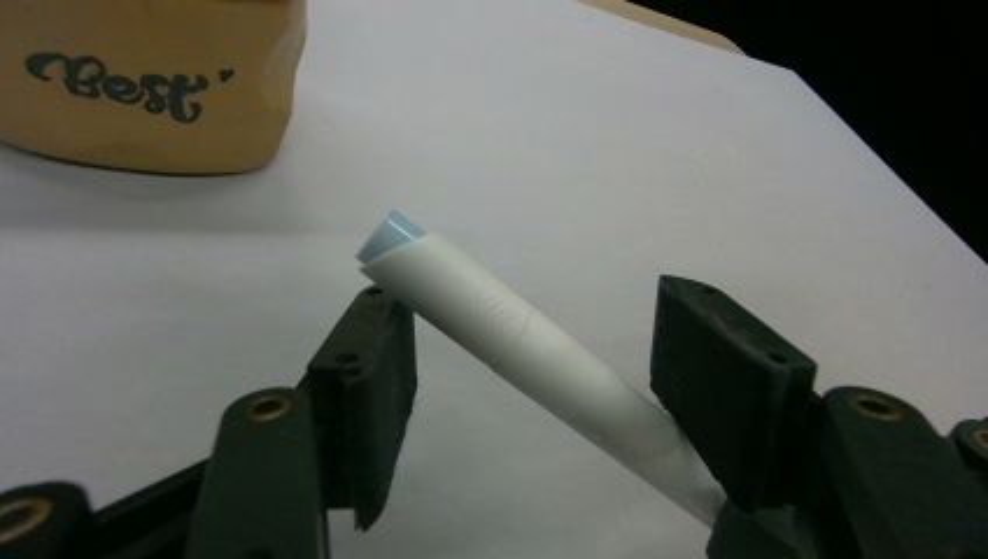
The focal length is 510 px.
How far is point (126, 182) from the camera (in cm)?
13.9
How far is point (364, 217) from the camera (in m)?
0.17
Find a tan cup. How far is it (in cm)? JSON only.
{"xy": [150, 82], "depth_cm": 11.6}
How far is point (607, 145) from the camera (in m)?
0.28
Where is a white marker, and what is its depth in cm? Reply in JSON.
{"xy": [429, 276], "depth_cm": 7.5}
